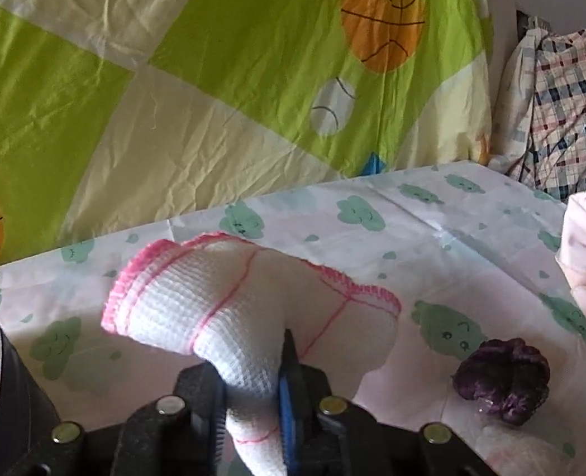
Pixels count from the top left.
the desk seen at (457, 264) camera range: 0.273 m
distance camera to point (135, 398): 0.166 m
estimated depth of point (123, 63): 0.252 m
point (193, 23) observed depth: 0.267 m
